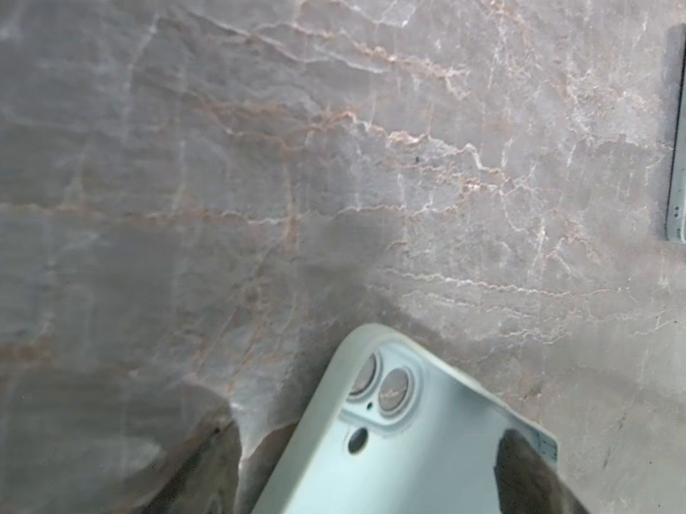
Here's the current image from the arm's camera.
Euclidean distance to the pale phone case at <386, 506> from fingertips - 5.8 cm.
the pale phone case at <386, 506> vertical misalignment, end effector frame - 5.4 cm down.
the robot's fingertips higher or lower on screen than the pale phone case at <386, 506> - Higher.
